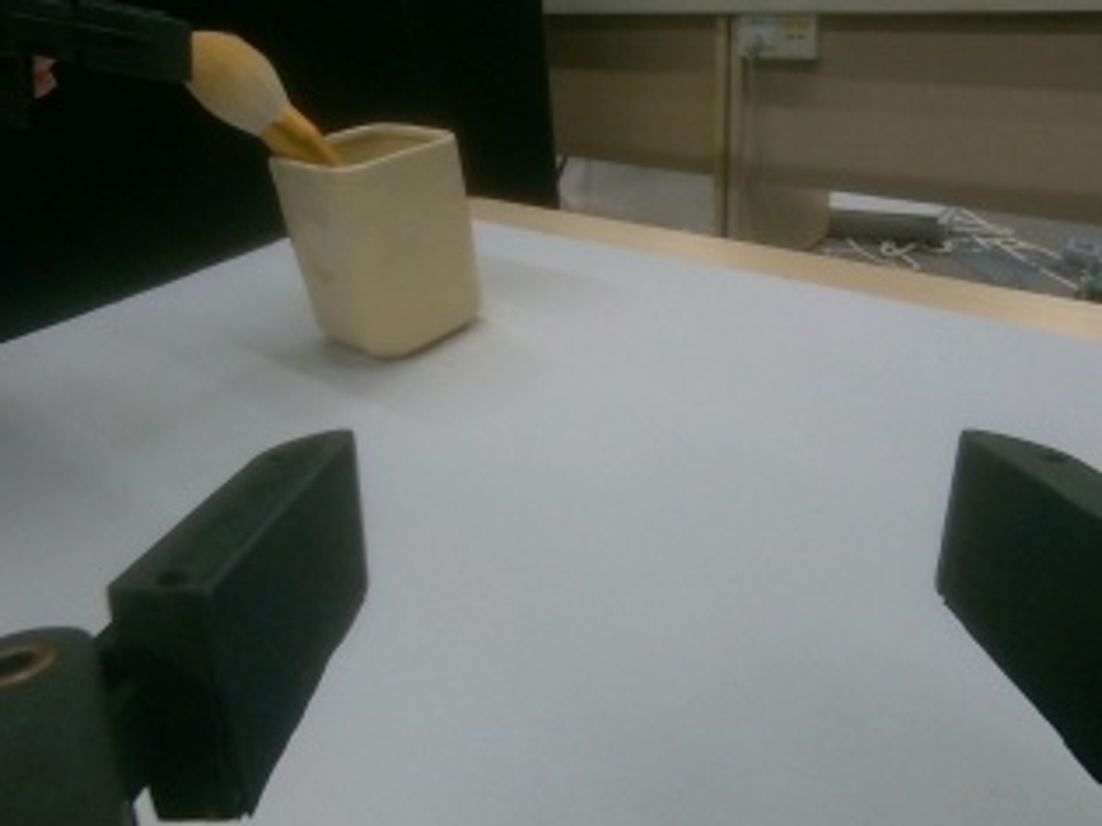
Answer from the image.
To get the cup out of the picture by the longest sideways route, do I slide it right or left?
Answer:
right
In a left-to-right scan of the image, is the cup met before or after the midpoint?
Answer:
before
